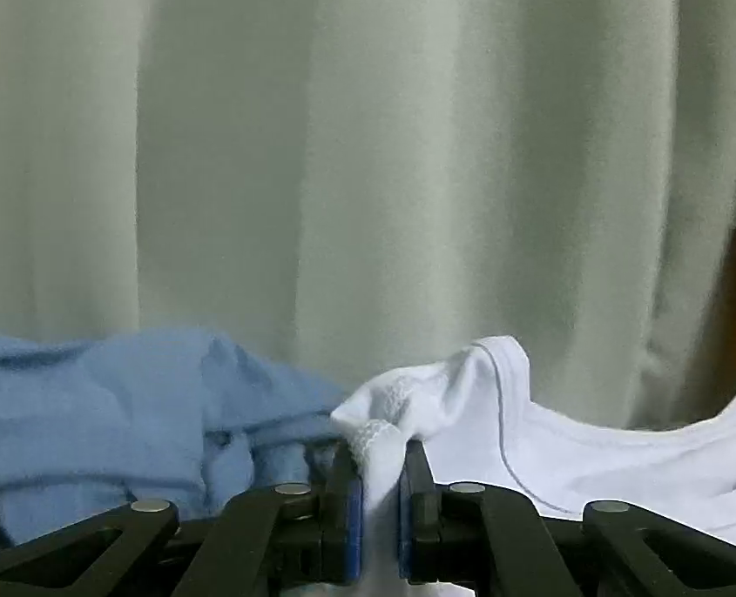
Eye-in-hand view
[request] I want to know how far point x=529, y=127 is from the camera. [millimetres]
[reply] About 474 millimetres.
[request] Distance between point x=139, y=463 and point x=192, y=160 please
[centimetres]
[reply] It comes to 21.8 centimetres.
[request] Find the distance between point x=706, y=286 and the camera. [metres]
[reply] Around 0.506 metres.
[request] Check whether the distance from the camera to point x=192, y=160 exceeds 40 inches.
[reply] no
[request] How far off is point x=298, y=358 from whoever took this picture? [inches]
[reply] It's roughly 18.6 inches from the lens.
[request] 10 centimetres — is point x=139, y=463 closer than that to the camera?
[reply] no
